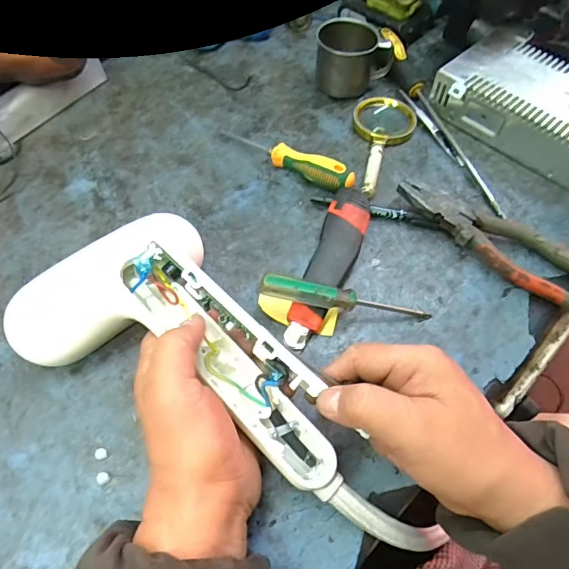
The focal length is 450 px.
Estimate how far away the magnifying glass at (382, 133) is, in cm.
48.1
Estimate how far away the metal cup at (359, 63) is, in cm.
51.9
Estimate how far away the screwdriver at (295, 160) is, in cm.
46.5
